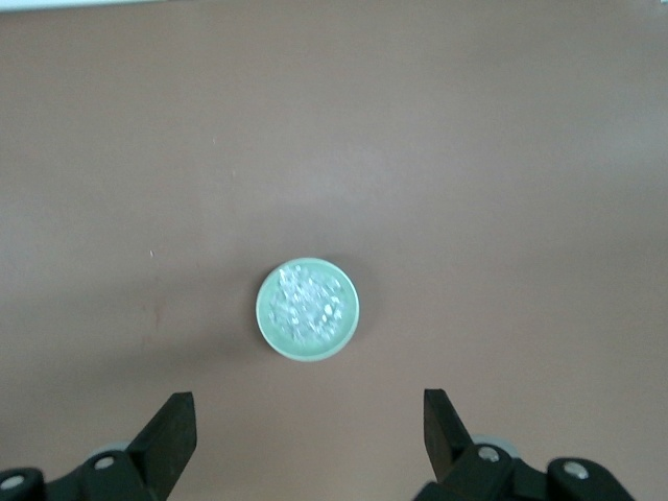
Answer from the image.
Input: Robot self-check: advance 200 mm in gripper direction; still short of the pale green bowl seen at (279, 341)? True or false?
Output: True.
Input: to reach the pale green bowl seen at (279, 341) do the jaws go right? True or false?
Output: False.
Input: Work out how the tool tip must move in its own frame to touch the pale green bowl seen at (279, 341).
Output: Left: 63 mm, down: 107 mm, forward: 377 mm.
